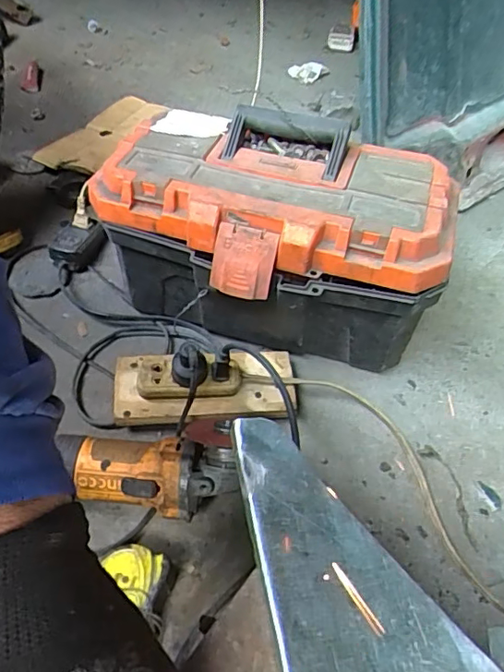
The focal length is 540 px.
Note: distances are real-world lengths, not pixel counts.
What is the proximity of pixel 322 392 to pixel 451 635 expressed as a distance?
402 millimetres

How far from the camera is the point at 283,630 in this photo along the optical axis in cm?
23.2

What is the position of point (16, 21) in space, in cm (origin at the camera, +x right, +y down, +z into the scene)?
(-59.1, -78.8, 134.8)

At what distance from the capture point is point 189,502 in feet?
1.608

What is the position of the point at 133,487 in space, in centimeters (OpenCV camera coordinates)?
(-10.8, 13.8, 49.0)

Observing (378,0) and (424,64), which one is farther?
(424,64)

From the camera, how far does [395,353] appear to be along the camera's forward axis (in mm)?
629

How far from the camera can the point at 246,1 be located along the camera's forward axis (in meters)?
1.497

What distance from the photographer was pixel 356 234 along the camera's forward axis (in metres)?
0.519

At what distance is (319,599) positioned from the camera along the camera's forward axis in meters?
0.245

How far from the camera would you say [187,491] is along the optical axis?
19.13 inches

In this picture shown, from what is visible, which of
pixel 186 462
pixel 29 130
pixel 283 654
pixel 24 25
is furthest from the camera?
pixel 24 25

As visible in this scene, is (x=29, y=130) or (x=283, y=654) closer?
(x=283, y=654)

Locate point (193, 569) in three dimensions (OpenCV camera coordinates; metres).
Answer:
(-0.055, 0.218, 0.503)

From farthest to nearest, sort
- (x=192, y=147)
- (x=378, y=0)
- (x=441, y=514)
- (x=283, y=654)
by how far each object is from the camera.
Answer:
(x=378, y=0) → (x=192, y=147) → (x=441, y=514) → (x=283, y=654)

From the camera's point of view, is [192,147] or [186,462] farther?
[192,147]

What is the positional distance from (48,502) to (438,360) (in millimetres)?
566

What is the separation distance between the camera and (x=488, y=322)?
730mm

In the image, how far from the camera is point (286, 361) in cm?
63.8

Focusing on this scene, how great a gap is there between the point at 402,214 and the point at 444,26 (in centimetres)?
40.1

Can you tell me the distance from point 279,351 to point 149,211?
0.220 m

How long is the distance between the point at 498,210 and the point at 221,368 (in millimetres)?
611

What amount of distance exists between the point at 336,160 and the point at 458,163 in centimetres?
33.9
